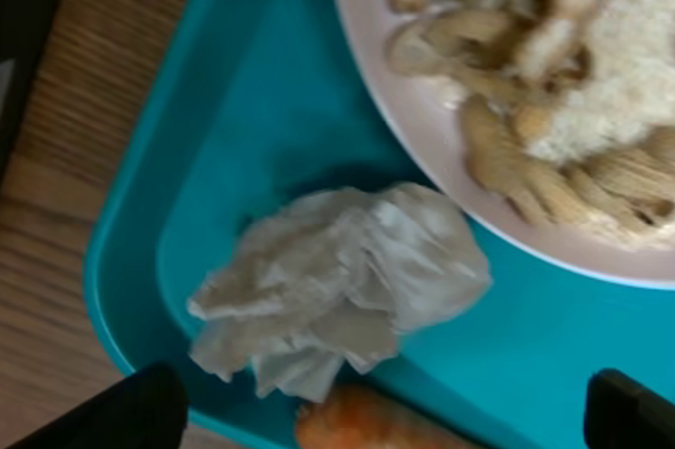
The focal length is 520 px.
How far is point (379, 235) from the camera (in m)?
0.118
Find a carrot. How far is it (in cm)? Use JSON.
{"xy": [373, 443], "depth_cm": 15.2}
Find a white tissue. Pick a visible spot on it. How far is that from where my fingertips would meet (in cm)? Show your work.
Where the fingertips would meet: pixel (382, 390), depth ~ 9.5 cm
White tissue: pixel (355, 269), depth ~ 12.1 cm
Ahead = object depth - fingertip depth = 12.1 - 9.5 = 2.6 cm
Right of the fingertips ~ -0.6 cm
Down from the fingertips ~ -1.9 cm
Distance = sqrt(ahead**2 + right**2 + down**2) = sqrt(2.6**2 + (-0.6)**2 + (-1.9)**2) = 3.3 cm
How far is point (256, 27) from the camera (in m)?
0.132
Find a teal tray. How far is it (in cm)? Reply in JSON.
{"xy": [263, 131], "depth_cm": 14.4}
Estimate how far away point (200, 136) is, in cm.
14.3
